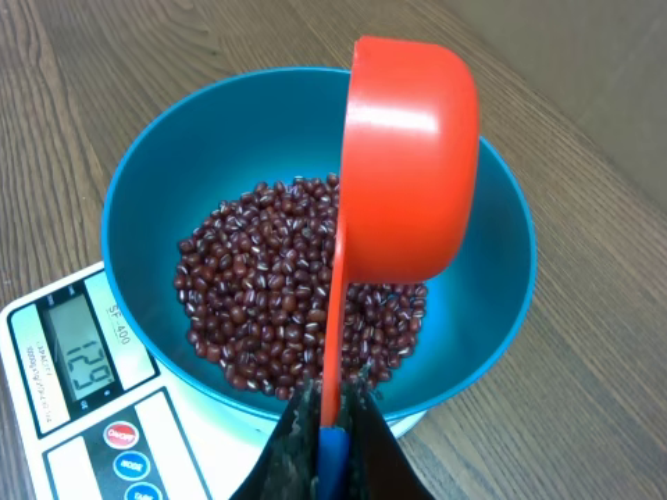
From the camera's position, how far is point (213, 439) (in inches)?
7.91

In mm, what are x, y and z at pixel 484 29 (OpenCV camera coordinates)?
(151, -221, 445)

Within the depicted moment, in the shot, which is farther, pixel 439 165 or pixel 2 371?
pixel 2 371

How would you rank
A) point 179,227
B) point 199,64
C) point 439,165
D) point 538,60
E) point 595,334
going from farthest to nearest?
1. point 538,60
2. point 199,64
3. point 595,334
4. point 179,227
5. point 439,165

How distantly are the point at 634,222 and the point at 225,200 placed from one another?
302mm

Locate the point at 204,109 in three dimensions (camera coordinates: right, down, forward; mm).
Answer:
(-59, -64, 207)

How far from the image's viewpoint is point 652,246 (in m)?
0.33

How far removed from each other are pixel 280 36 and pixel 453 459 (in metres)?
0.36

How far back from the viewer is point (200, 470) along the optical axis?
19.5cm

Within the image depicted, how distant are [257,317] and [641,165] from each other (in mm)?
334

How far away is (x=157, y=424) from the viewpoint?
204 millimetres

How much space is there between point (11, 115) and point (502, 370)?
36.5cm

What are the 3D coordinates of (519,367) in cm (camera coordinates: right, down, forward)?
(10.9, 6.9, 26.1)

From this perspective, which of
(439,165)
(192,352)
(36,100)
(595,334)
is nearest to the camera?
(439,165)

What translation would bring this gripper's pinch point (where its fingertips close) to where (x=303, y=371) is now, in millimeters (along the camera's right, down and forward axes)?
(-15, 17, 96)

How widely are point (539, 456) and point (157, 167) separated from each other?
238 mm

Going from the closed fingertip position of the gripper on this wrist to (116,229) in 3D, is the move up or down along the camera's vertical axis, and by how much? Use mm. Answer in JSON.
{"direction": "up", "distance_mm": 42}

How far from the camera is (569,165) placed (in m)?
0.36

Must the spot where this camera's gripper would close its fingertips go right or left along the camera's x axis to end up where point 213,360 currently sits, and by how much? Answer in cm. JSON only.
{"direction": "left", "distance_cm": 5.2}

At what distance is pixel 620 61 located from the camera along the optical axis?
1.110ft

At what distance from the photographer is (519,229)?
18.5 centimetres

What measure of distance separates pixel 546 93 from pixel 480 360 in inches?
13.46

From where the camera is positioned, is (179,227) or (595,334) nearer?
(179,227)

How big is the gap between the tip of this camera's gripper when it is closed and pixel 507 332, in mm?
85

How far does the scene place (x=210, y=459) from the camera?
0.20 metres

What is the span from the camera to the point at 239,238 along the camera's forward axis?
0.718ft
